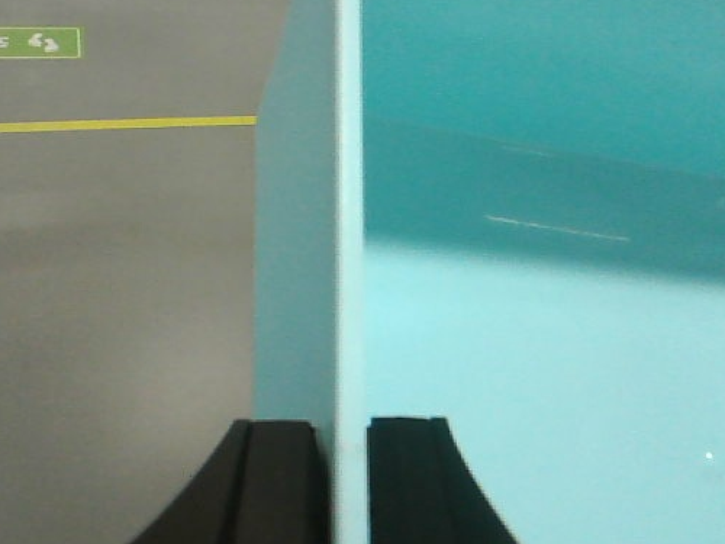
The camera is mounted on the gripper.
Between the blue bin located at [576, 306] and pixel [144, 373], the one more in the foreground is the blue bin located at [576, 306].
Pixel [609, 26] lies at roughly 0.241 m from the camera.
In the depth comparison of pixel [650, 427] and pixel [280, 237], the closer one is pixel [280, 237].
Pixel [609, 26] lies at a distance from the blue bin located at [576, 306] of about 0.093 m.
